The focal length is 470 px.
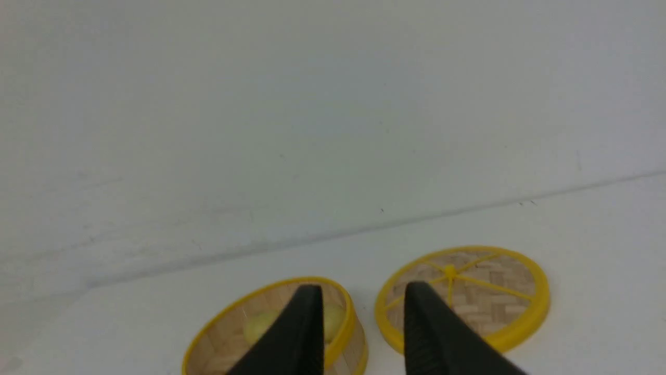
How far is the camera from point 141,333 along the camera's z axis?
0.829 m

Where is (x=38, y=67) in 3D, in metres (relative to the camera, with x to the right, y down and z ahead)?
(-0.574, -0.242, 0.892)

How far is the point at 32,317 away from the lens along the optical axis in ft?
3.483

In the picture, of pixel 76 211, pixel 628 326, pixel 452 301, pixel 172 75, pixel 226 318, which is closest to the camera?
pixel 628 326

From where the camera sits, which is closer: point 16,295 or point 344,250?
point 344,250

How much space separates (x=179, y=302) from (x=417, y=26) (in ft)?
2.132

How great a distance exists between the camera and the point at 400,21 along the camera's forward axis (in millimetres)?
741

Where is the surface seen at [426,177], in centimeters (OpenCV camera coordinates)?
(14.9, -3.2, 84.3)

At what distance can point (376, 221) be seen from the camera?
900 mm

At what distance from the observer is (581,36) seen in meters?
0.704

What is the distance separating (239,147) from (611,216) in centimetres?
63.0

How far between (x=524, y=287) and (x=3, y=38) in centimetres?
99.4

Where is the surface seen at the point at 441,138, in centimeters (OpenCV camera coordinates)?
(16.7, -9.8, 80.7)

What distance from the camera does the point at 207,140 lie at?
894 mm

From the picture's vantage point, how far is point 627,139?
749 mm

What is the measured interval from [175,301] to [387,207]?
0.439m

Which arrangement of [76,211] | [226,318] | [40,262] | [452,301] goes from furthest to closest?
[40,262] > [76,211] > [226,318] > [452,301]

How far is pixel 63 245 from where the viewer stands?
1.073 m

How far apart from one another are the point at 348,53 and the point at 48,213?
2.486ft

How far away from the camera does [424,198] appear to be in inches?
33.87

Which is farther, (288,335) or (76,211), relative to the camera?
(76,211)

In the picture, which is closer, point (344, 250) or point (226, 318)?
point (226, 318)

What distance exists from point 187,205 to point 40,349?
37.8 cm
